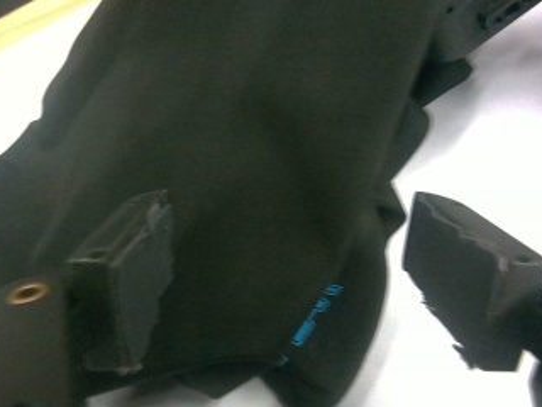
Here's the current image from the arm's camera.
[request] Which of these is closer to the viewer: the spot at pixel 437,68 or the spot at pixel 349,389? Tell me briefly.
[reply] Pretty sure it's the spot at pixel 349,389.
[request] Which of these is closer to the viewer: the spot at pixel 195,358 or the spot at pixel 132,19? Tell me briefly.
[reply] Pretty sure it's the spot at pixel 195,358.
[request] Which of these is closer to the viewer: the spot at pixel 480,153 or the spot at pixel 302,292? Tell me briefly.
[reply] Pretty sure it's the spot at pixel 302,292.
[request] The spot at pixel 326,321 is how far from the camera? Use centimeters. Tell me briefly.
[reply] Around 11.7cm.
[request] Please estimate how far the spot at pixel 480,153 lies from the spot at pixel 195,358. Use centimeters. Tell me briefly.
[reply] Best guess: 16.4cm.
